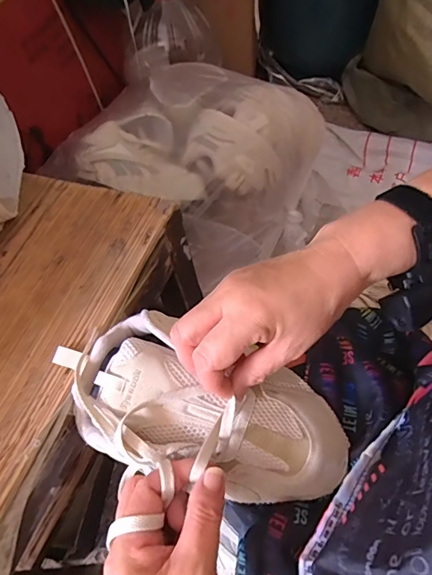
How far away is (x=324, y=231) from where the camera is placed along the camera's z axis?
0.310 m

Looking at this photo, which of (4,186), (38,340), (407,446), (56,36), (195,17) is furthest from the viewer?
(195,17)

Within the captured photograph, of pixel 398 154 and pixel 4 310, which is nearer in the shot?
pixel 4 310

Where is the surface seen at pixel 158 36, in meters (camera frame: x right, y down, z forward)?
(-0.129, -0.559, 0.934)

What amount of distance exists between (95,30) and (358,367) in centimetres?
83.6

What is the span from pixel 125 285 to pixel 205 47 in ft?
2.455

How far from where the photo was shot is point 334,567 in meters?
0.228

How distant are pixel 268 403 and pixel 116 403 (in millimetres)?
120

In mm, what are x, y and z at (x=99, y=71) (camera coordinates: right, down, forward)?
(-247, -456, 883)

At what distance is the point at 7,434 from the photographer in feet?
1.134

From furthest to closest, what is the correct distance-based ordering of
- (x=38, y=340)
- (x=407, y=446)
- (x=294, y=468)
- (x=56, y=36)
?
(x=56, y=36) → (x=38, y=340) → (x=294, y=468) → (x=407, y=446)

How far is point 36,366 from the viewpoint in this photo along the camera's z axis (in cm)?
37.3

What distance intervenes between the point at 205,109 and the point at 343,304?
462 millimetres

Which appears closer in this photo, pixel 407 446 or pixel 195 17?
pixel 407 446

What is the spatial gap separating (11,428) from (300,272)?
10.54 inches

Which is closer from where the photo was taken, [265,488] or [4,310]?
[265,488]

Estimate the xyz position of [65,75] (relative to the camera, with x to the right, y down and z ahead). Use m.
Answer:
(-0.292, -0.411, 0.813)

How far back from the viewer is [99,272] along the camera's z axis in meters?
0.421

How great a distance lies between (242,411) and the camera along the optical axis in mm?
328

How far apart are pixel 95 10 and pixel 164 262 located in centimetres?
63.8

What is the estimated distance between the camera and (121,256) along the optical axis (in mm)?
427

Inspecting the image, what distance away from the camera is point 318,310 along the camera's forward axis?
27.7 centimetres

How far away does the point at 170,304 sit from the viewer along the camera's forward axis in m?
0.563
